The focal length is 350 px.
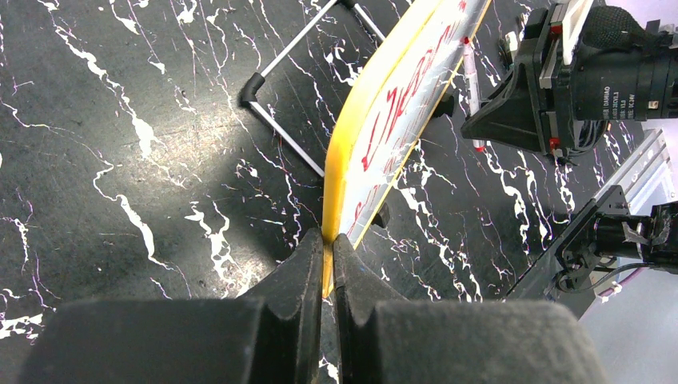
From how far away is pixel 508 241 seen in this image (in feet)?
1.43

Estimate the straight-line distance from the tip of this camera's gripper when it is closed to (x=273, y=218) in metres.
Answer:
0.15

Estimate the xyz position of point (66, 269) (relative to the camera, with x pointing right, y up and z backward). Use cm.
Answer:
(-17.7, -4.9, -22.6)

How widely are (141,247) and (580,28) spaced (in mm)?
321

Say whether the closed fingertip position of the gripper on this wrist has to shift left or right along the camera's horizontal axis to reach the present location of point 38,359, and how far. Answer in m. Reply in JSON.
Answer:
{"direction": "left", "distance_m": 0.023}

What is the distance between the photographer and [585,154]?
1.729 feet

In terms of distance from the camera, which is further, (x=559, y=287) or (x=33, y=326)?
(x=559, y=287)

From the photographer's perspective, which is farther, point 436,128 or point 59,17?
point 436,128

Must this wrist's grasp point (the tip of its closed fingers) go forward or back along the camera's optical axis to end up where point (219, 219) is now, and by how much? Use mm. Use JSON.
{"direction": "forward", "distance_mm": 124}

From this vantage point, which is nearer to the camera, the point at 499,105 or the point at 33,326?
the point at 33,326

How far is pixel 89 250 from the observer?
0.23 m

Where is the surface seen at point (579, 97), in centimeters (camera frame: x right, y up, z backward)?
(17.2, 6.8, -23.8)

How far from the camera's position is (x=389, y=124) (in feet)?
0.42

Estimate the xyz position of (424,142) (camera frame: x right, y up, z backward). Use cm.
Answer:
(9.9, 5.7, -37.4)

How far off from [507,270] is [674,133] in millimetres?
503

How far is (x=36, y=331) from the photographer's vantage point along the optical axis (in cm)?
21.8

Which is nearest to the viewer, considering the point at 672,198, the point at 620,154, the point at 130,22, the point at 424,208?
the point at 130,22

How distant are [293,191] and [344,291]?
0.741 feet

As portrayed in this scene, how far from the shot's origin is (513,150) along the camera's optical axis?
17.48 inches

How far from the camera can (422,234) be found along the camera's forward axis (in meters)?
0.37

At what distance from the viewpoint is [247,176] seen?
0.28 metres

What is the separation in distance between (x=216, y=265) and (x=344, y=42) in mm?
234

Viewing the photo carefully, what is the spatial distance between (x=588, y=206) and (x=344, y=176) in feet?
1.89

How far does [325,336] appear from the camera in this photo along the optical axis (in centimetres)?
31.1

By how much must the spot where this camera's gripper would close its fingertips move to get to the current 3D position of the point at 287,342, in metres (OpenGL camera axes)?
(-0.004, -0.003, 0.102)

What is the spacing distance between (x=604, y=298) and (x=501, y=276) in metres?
0.25

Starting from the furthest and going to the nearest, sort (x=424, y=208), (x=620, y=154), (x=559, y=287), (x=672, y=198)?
(x=672, y=198), (x=620, y=154), (x=559, y=287), (x=424, y=208)
